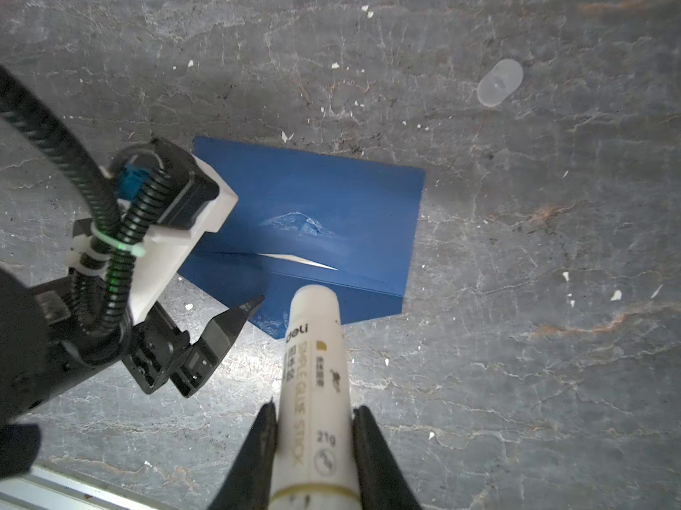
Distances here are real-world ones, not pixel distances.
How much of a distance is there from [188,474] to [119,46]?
1.336ft

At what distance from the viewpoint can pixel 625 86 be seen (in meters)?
0.272

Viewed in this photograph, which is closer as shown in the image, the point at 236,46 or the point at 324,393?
the point at 324,393

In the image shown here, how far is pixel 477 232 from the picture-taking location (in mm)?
276

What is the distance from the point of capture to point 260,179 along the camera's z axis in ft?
0.881

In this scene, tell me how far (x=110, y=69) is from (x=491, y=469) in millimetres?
517

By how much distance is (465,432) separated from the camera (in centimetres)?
28.4

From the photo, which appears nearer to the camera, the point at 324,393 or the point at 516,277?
the point at 324,393

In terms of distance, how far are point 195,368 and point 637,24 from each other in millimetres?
448

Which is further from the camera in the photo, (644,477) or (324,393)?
(644,477)

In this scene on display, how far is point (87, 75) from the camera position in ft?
0.858

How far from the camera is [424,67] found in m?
0.268

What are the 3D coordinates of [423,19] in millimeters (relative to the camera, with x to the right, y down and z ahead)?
(73, -199, 266)

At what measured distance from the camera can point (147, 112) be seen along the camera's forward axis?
0.867 ft

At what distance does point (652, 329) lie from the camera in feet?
0.927

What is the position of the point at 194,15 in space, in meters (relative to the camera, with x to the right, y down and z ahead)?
(-0.139, -0.213, 0.261)

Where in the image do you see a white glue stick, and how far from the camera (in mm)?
(312,375), 94 mm

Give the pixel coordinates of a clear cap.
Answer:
(499, 83)

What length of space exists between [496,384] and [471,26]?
309mm
